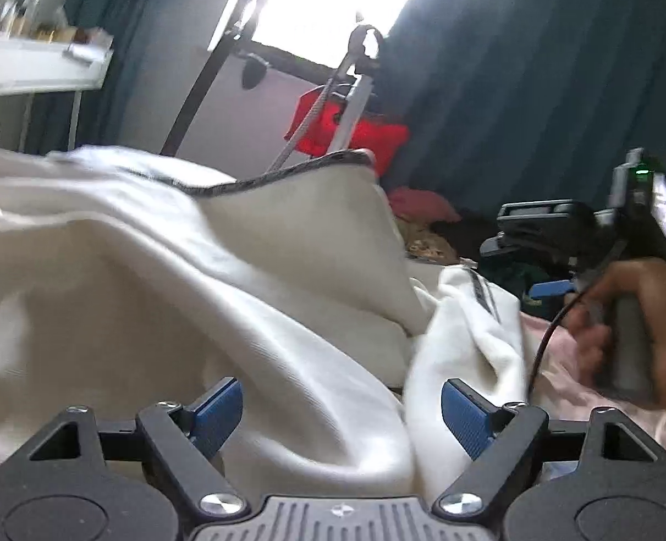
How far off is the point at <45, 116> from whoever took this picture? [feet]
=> 4.6
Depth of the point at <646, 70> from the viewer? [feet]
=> 4.1
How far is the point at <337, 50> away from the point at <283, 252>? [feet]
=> 4.9
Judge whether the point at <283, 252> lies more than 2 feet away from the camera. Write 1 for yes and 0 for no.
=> 0
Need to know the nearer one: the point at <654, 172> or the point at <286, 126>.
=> point at <654, 172>
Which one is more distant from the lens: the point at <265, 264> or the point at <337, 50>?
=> point at <337, 50>
